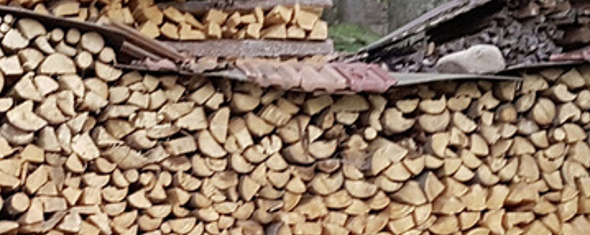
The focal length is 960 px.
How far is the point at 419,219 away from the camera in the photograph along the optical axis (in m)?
5.82

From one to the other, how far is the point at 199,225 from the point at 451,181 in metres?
1.55

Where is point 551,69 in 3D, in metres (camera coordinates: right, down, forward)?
(1.58, -0.29, 6.20)

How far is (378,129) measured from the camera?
5.87m

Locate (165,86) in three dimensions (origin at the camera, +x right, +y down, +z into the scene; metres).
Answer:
(-0.75, -0.18, 5.52)

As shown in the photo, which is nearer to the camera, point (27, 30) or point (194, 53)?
point (27, 30)

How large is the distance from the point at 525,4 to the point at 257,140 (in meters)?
3.34

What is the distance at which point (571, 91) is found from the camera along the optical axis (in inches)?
245

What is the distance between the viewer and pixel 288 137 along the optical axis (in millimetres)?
5719

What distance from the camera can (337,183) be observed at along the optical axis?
5729 millimetres

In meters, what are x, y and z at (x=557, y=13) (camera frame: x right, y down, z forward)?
(2.11, -0.83, 8.09)

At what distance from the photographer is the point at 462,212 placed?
234 inches

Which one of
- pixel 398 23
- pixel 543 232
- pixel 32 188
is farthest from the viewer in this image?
pixel 398 23

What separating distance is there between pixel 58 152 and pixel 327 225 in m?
1.64

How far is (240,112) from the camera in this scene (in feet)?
18.6

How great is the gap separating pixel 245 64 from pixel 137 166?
3.05 ft

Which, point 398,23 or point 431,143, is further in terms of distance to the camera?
point 398,23

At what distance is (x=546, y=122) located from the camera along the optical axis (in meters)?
6.14

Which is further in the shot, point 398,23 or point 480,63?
point 398,23

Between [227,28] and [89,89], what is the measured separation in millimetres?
1753

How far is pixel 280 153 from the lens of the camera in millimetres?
5725

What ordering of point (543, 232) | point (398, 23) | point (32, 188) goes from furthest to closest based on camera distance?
point (398, 23) > point (543, 232) > point (32, 188)

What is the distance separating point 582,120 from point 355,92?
4.95 ft
